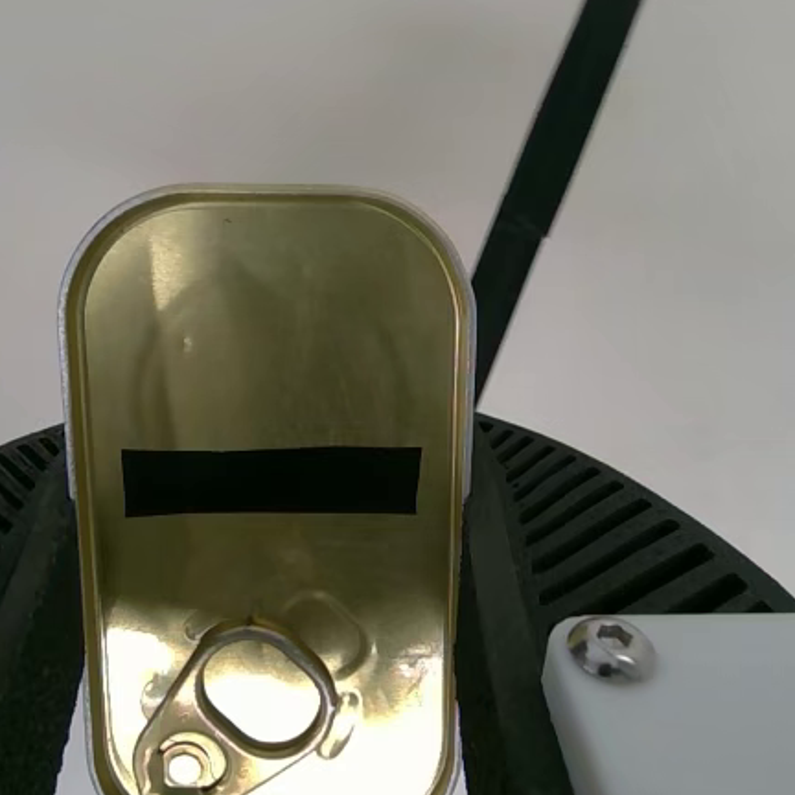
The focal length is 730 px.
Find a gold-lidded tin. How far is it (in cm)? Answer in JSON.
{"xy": [265, 341], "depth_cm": 9.7}
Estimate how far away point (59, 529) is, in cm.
9.1
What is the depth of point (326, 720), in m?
0.100
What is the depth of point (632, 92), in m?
0.245
